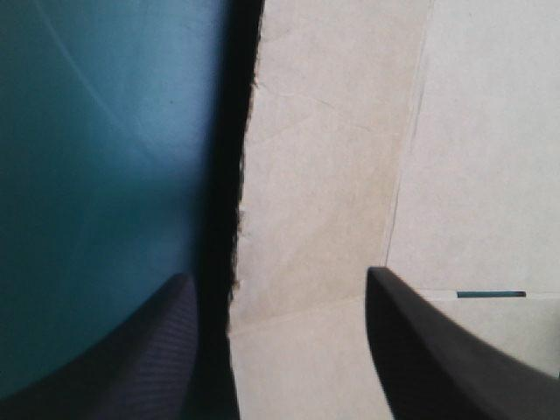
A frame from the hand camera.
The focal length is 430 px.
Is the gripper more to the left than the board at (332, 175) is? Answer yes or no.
yes
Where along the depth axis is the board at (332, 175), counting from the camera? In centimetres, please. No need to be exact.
21 cm
